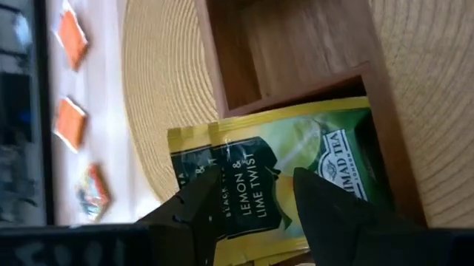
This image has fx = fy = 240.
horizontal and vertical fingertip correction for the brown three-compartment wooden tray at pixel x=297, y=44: Right by 0.027 m; up by 0.058 m.
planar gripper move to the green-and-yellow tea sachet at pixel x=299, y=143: Right by 0.017 m; up by 0.015 m.
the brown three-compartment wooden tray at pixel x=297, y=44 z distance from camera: 0.153 m.
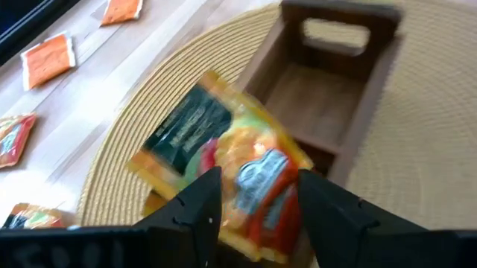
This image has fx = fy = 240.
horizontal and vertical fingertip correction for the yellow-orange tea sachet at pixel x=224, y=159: Left by 0.018 m; up by 0.004 m.
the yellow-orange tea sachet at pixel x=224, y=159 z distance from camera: 0.118 m.
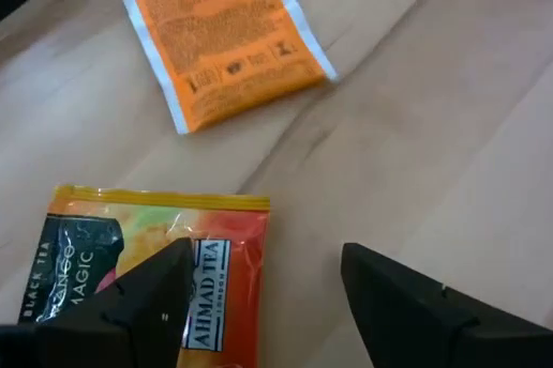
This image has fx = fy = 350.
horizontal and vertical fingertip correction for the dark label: Left by 0.057 m; up by 0.002 m.
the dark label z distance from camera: 0.108 m.
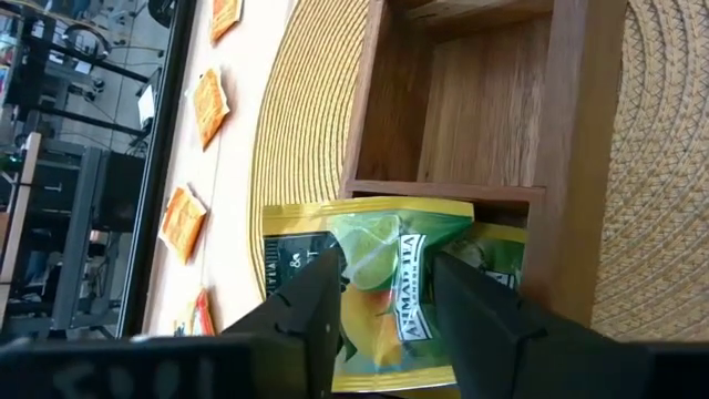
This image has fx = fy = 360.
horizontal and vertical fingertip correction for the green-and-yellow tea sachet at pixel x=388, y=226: Left by 0.000 m; up by 0.008 m.
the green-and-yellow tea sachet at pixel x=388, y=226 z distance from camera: 0.117 m.
